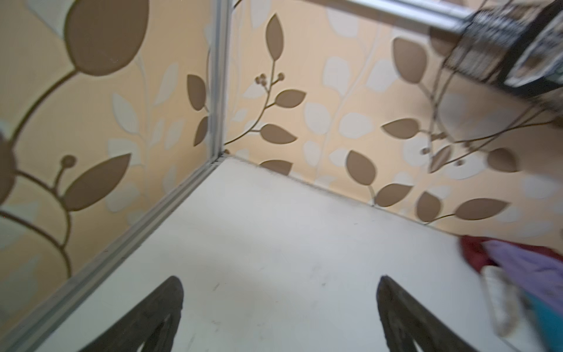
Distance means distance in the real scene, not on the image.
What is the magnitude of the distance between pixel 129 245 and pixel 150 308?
37.4cm

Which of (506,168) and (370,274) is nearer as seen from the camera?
(370,274)

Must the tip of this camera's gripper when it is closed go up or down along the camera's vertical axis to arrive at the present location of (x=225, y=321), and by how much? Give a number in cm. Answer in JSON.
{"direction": "down", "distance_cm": 13.6}

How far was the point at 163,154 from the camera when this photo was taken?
416 millimetres

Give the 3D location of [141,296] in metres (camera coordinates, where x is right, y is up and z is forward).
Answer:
(-0.191, -0.155, 0.269)

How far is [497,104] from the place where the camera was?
1.353ft

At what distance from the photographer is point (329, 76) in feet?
1.520

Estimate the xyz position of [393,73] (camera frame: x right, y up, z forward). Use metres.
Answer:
(0.246, 0.209, 0.430)

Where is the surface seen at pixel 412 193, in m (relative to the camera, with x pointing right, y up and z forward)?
(0.371, -0.048, 0.553)

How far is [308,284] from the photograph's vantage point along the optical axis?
0.339 meters

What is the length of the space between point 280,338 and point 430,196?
523 millimetres

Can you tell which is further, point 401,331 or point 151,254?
point 151,254

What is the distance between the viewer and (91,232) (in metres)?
0.308

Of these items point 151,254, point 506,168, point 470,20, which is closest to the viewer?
point 151,254

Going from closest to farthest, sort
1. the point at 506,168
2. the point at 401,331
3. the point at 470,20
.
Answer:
the point at 401,331 < the point at 470,20 < the point at 506,168

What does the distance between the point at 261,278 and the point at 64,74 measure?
1.159 ft

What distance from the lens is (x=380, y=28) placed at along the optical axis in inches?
15.79

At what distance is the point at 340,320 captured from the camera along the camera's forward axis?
30.5cm

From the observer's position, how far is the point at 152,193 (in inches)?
16.61

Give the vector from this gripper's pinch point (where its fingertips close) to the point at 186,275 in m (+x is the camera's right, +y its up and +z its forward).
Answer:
(-0.145, -0.094, 0.210)

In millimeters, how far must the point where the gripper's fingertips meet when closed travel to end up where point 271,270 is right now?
270

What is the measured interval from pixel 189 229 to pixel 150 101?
0.224 meters

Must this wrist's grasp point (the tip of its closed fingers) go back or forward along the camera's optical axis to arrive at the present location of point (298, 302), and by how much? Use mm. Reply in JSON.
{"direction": "forward", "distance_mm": 218}

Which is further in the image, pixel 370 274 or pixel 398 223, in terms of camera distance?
pixel 398 223

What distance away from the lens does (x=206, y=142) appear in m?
0.577

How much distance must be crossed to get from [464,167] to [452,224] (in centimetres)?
17.6

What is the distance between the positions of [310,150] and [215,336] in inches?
17.08
